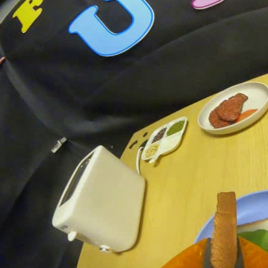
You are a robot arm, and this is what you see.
Work out how far point (x=188, y=239) is from the camera's viewpoint. Answer: Roughly 27.5 cm.
Tell me the distance from the viewpoint to point (x=100, y=230). Answer: It's roughly 34.1 cm from the lens.
Depth estimate for point (x=209, y=170), please. Answer: Roughly 36.3 cm.
